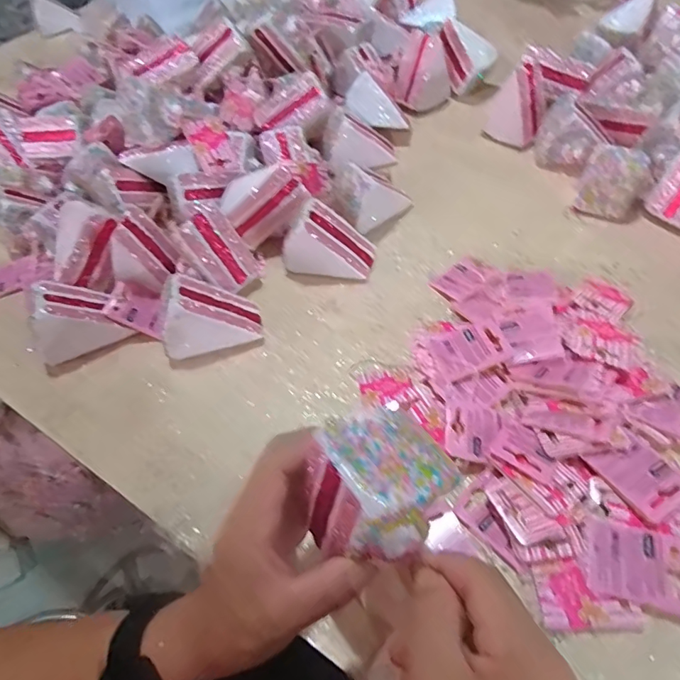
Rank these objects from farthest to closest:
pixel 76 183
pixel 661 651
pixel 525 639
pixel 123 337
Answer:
pixel 76 183
pixel 123 337
pixel 661 651
pixel 525 639

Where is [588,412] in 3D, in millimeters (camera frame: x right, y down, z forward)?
(187, 55, 372)

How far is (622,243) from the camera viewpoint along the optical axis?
511 millimetres

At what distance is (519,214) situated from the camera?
572 mm

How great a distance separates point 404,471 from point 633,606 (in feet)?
0.672

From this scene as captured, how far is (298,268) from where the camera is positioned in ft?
1.696

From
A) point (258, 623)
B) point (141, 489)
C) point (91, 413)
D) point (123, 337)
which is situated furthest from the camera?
point (123, 337)

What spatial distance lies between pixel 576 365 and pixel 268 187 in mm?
333

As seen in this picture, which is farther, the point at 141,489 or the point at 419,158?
the point at 419,158

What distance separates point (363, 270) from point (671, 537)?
338 millimetres

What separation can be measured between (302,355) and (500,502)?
0.214 metres

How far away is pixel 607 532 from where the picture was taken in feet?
1.098

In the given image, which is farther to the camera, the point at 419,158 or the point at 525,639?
the point at 419,158

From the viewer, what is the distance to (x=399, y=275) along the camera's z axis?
508 mm

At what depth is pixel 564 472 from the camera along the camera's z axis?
0.359 m

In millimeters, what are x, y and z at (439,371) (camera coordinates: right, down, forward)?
(84, 27, 417)

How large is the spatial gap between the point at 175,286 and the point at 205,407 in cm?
11.2

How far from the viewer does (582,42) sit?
69.5 cm

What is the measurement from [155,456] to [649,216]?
21.46 inches

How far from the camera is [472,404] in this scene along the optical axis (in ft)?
1.298

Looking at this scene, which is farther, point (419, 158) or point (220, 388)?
point (419, 158)

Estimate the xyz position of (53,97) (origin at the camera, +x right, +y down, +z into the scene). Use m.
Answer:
(-0.412, -0.349, 0.711)

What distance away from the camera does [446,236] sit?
0.555m
